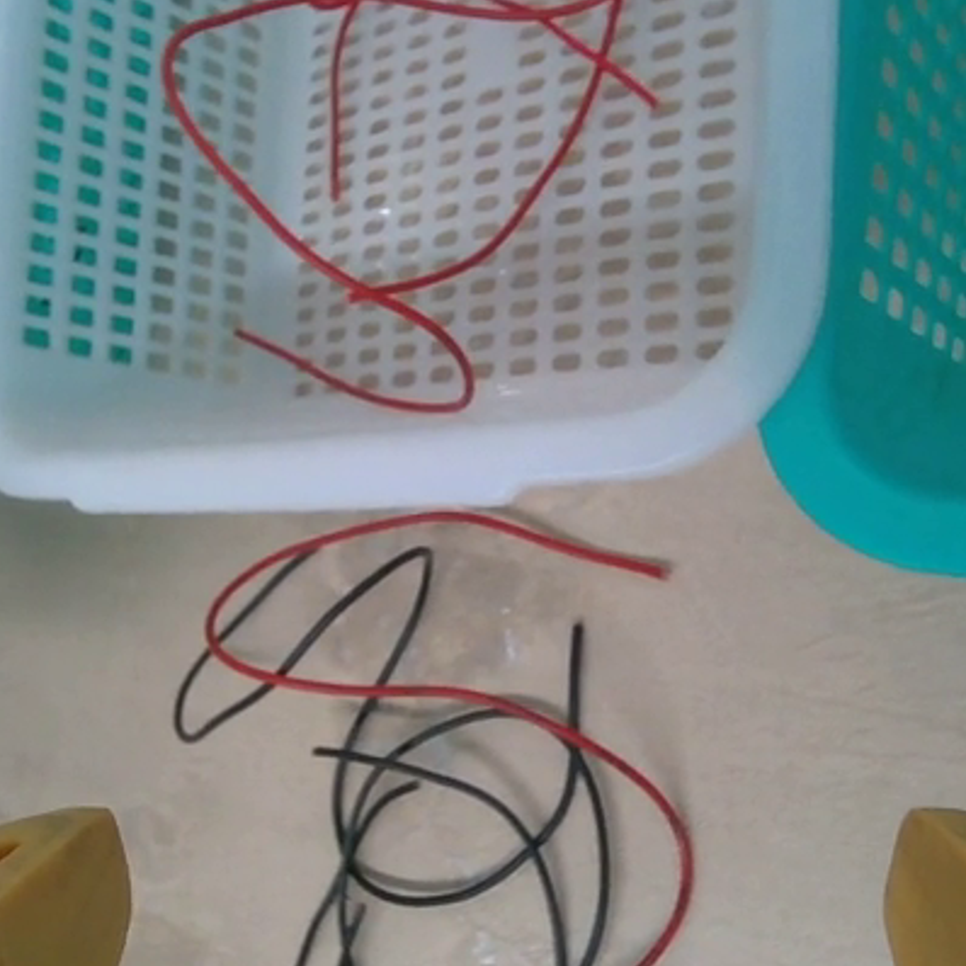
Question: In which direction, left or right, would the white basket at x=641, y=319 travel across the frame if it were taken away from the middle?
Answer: right

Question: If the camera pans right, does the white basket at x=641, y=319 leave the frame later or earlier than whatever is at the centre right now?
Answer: later

